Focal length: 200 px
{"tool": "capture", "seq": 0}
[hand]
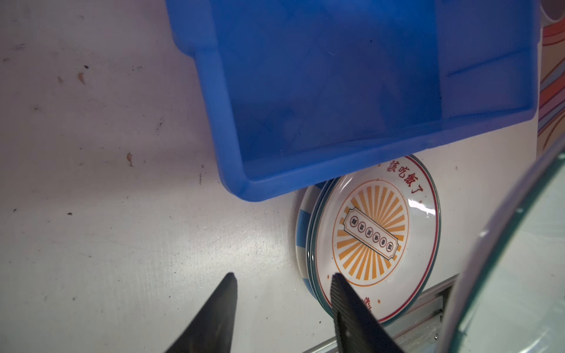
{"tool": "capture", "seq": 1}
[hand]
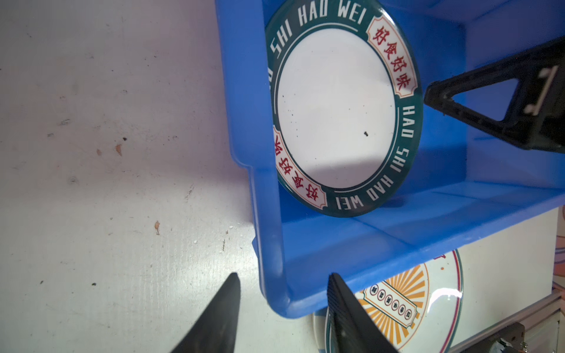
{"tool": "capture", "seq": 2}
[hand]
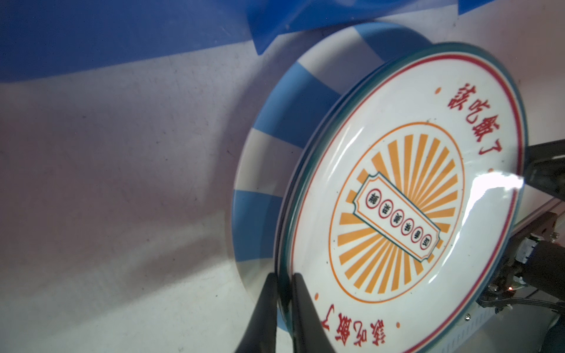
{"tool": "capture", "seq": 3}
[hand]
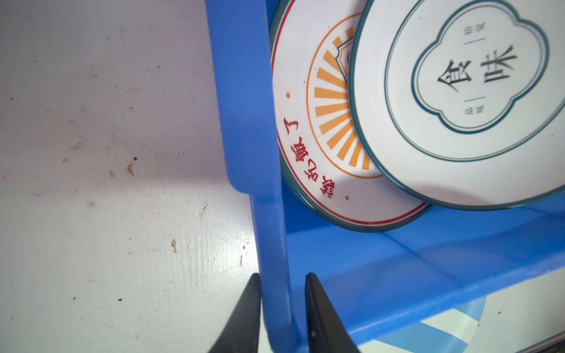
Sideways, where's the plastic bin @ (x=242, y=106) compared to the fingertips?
About 1.4 centimeters to the left.
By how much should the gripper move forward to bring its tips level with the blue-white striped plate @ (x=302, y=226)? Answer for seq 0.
Looks like 9.7 centimeters.
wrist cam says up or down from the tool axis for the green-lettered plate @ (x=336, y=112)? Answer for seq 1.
Up in the wrist-cam view.
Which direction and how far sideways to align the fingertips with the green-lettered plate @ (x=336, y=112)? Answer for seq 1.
Roughly 5.4 centimeters to the right.
